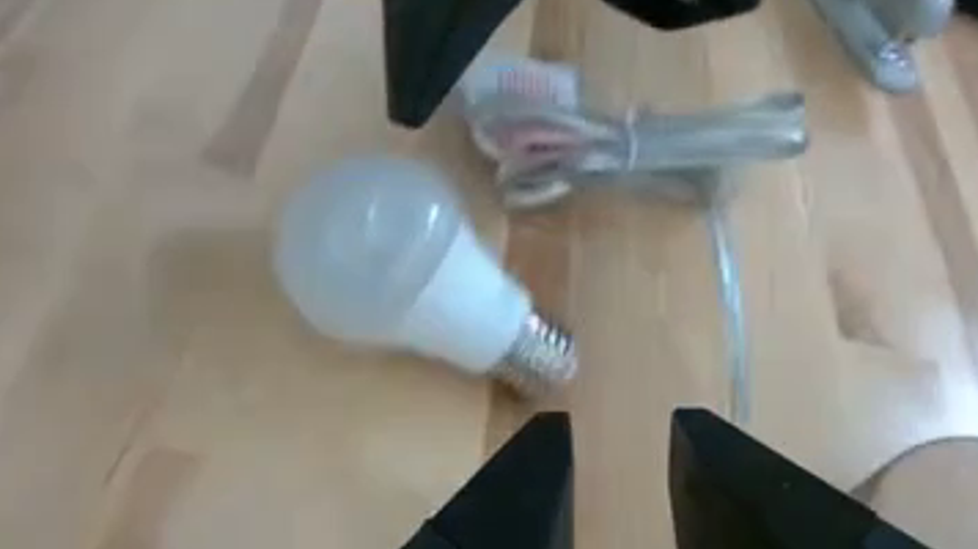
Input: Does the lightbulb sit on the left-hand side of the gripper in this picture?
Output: Yes.
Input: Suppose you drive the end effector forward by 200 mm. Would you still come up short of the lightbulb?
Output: No.
